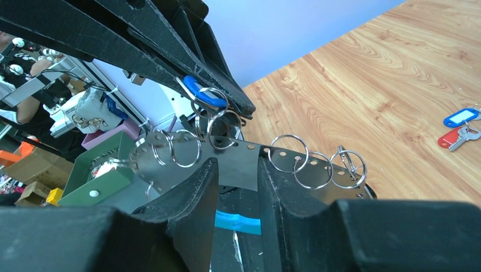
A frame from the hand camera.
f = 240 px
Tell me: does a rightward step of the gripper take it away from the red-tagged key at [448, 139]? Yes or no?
no

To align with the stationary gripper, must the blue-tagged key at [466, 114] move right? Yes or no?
no

